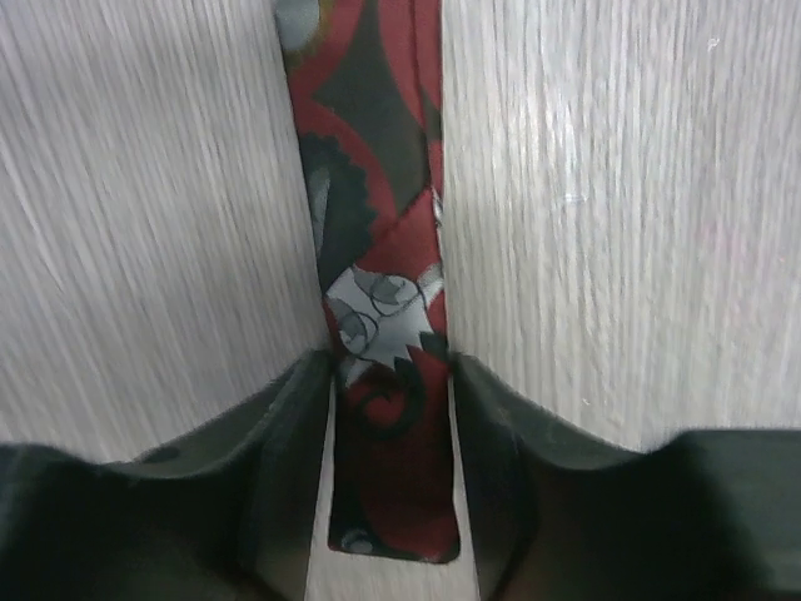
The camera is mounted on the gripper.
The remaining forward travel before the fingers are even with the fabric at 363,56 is 0.04 meters.
